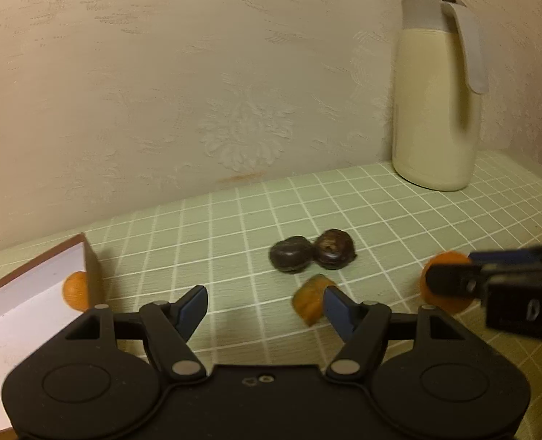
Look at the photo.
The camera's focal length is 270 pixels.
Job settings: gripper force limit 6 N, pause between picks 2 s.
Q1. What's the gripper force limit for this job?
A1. The gripper force limit is 6 N.

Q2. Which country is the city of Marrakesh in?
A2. Morocco

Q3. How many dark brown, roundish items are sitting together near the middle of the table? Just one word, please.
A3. Two

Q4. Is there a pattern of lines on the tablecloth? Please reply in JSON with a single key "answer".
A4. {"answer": "yes"}

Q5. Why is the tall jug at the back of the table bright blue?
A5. The tall jug isn't blue; it's a pale cream colour.

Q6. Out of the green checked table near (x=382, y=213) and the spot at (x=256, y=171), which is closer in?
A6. green checked table near (x=382, y=213)

